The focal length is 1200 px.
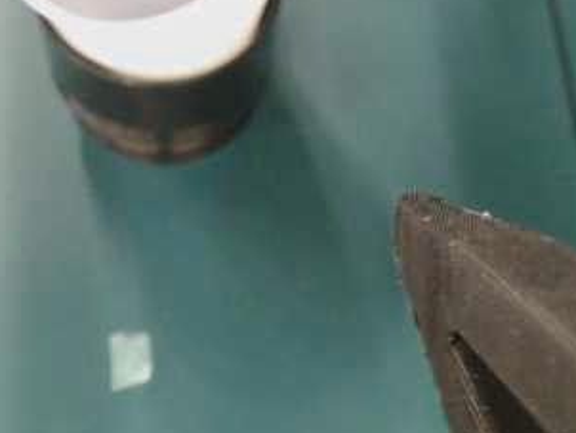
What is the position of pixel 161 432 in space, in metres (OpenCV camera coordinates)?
(-0.038, 0.064, 0.354)

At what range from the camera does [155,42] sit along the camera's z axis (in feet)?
1.02

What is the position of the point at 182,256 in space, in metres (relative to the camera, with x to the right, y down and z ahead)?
(-0.033, 0.013, 0.375)

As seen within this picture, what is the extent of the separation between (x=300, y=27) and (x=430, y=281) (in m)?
0.31

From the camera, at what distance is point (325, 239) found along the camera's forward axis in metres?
0.38

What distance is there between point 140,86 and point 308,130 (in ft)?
0.25

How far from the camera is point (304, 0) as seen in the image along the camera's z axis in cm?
41.3

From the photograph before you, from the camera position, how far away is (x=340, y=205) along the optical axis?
385 millimetres

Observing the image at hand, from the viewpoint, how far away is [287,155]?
0.39 meters

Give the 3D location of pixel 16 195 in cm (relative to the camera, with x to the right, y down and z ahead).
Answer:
(-8.7, -0.7, 37.9)

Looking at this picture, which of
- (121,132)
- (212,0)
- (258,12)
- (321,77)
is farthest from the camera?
(321,77)

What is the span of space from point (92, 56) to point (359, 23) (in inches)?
4.66

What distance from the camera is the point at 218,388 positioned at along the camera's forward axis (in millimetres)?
360

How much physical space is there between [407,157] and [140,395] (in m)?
0.12

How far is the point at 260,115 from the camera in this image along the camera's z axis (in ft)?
1.30

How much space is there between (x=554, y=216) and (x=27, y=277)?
0.17 metres

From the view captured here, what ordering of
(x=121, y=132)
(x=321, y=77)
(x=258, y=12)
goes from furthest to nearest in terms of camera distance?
(x=321, y=77)
(x=121, y=132)
(x=258, y=12)

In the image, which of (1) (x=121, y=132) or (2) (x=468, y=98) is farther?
(2) (x=468, y=98)

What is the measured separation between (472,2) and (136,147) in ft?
0.42

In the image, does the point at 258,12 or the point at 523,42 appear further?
the point at 523,42

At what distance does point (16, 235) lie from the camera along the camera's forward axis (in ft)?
1.23

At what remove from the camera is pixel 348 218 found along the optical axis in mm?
384

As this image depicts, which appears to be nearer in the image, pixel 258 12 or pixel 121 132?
pixel 258 12
